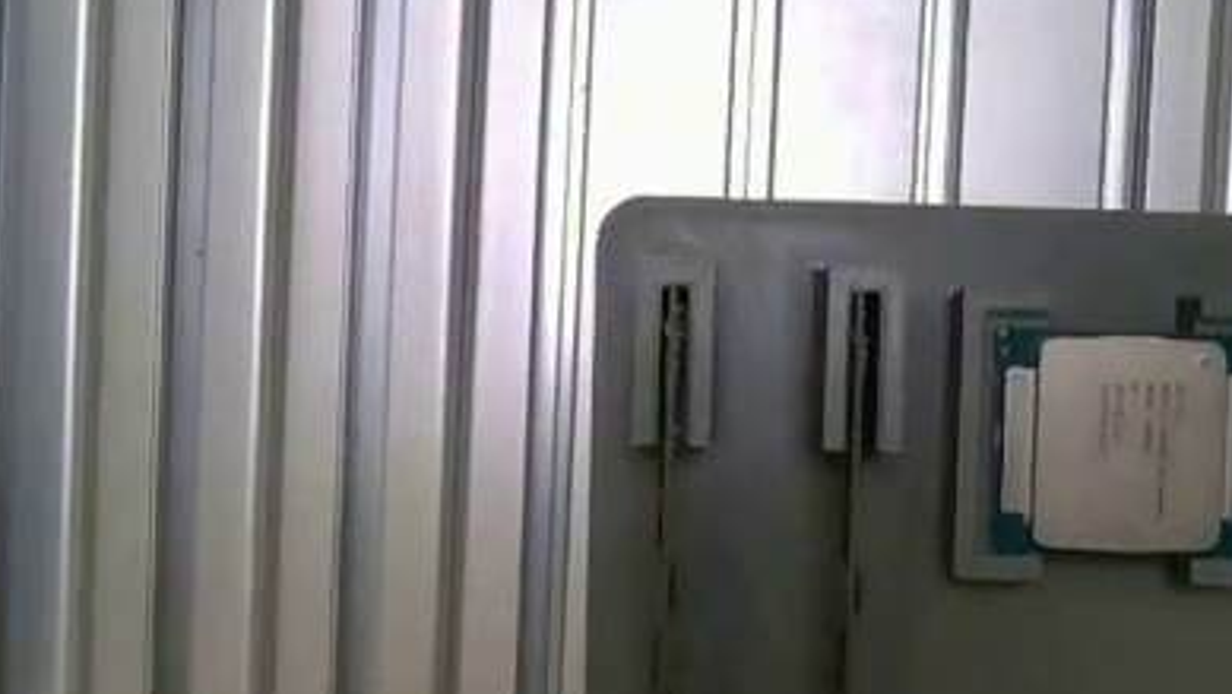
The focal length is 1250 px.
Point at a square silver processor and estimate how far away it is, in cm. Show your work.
Pixel: (1129, 416)
Opposite edges: (1136, 337), (1136, 552)
Size in pixels = 552 - 337 = 215 px
Actual size ≈ 4.2 cm
Depth = focal length * actual size / size in pixels = 1250 * 4.2 / 215 = 24.4 cm
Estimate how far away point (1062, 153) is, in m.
0.27
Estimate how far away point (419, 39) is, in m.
0.27
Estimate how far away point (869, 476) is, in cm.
25.8
